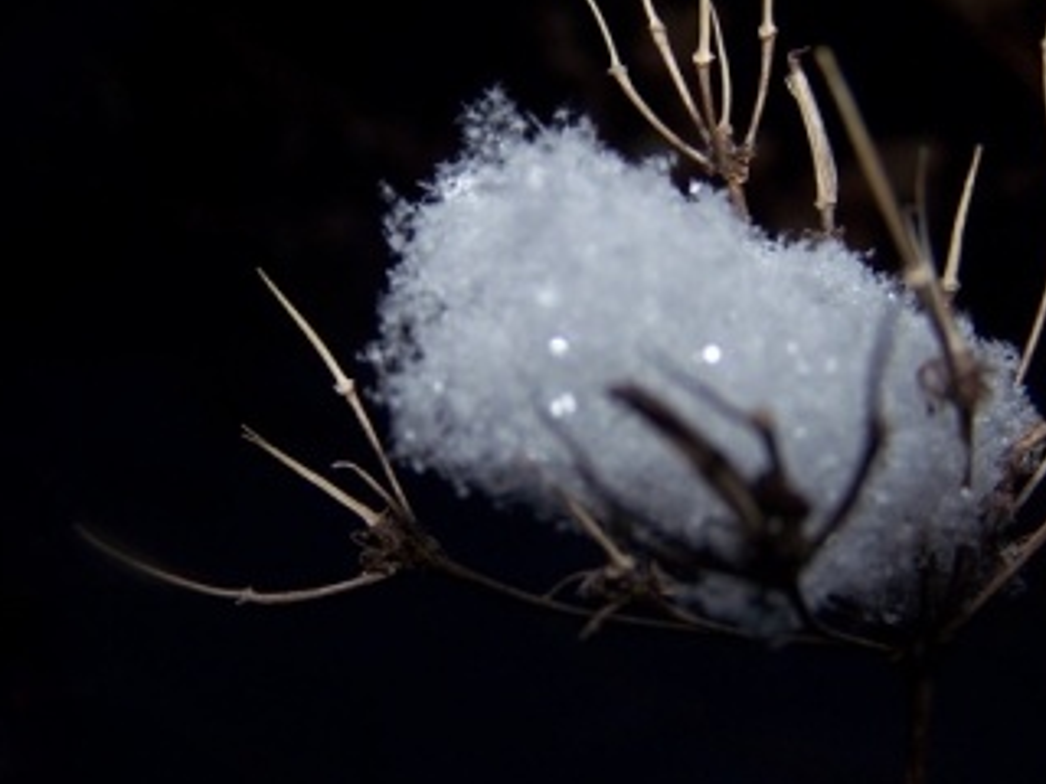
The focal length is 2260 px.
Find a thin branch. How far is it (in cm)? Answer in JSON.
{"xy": [344, 393], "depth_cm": 10.2}
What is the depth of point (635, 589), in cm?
9.3
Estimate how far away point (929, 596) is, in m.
0.092
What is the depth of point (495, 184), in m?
0.095
